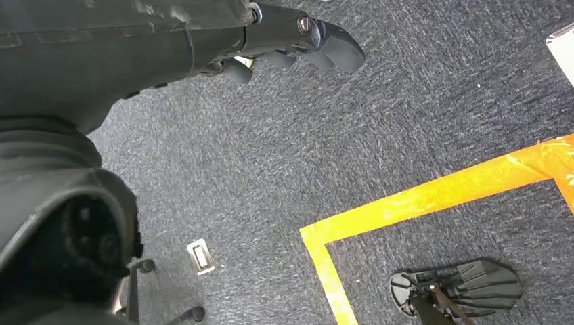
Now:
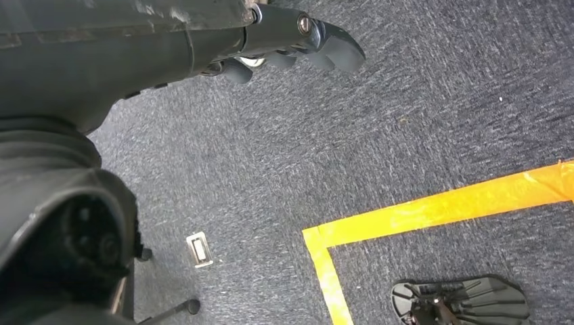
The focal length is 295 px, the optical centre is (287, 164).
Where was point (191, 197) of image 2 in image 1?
[189, 205]
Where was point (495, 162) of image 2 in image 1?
[479, 147]
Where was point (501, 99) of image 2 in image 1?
[479, 85]
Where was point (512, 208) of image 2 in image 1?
[498, 191]
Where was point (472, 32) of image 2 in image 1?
[447, 23]
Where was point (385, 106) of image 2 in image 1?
[370, 101]
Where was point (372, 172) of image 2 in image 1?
[362, 166]
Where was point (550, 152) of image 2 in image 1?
[529, 133]
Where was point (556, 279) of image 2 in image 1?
[545, 256]
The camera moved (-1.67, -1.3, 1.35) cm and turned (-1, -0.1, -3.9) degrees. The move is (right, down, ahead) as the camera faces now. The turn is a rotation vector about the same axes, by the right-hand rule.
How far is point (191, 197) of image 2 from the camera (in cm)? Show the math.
Same point in image 1: (189, 205)
Lens distortion: small
With the camera's turn undone = (189, 205) rotated by (1, 0.1, 3.9) degrees = (187, 193)
Disparity in x = 187 - 191 = -4 px, too small to triangulate
Estimated depth: about 97.7 cm
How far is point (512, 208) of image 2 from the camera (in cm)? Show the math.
Same point in image 1: (498, 191)
Lens distortion: small
With the camera's turn undone = (498, 191) rotated by (1, 0.1, 3.9) degrees = (496, 200)
Disparity in x = 496 - 512 = -16 px
Pixels from centre = 496 - 287 = 209 px
Depth = (focal length * move right - pixels from centre * move ahead) / disparity = (295 * (-1.67) - 209 * 1.35) / (-16) = (-492.65 - 282.15) / (-16) = -774.8 / (-16) = 48.4 cm
